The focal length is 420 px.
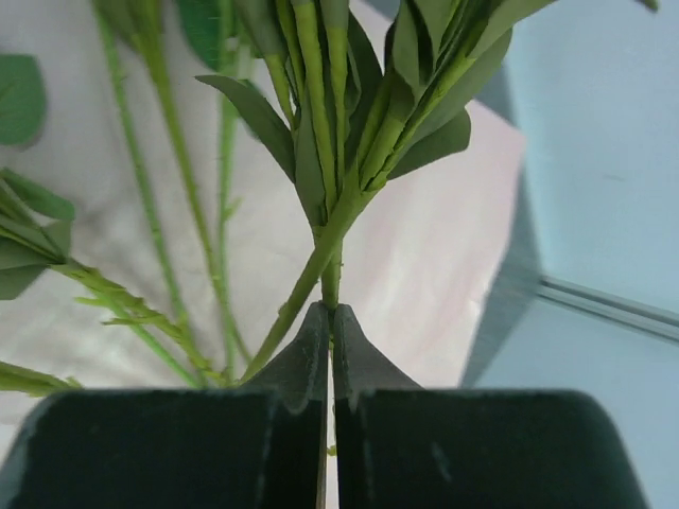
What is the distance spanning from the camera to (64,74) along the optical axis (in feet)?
0.588

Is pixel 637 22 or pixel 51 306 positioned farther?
pixel 637 22

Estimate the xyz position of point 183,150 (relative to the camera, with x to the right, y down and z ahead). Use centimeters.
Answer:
(-8.2, -5.6, 21.8)

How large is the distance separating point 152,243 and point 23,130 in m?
0.075

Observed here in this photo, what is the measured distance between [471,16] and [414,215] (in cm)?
26.6

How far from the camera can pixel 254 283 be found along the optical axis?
10.71 inches

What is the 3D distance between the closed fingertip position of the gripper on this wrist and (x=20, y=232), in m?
0.118

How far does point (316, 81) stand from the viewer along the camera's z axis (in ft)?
0.358

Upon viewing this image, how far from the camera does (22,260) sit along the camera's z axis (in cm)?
15.3

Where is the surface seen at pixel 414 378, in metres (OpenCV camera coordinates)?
(0.079, 0.127, 0.429)

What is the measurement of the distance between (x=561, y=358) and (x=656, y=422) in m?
0.119

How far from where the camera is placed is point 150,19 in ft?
0.610

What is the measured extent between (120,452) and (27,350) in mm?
213

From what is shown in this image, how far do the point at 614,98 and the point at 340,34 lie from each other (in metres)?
0.388

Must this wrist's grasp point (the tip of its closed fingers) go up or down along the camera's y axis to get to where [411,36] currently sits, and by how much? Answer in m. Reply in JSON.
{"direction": "up", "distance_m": 0.073}

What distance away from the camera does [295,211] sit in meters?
0.279

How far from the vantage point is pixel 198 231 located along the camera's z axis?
237 mm

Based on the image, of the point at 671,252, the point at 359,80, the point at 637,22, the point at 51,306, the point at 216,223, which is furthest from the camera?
the point at 671,252

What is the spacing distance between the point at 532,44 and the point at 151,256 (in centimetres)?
38.9

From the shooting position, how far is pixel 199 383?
0.848 ft

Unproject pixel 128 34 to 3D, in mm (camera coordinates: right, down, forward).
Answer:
(-95, -101, 187)

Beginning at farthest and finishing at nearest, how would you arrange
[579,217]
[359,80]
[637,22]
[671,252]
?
[579,217] > [671,252] > [637,22] > [359,80]

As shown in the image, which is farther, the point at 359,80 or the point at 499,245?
the point at 499,245

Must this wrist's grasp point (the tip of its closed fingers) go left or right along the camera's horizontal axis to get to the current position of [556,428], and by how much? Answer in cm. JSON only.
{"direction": "right", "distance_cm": 1.9}

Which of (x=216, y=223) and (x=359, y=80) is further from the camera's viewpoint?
(x=216, y=223)

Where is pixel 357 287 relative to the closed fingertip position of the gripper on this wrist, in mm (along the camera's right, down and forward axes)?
(18, 6, 188)

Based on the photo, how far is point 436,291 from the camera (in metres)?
0.413
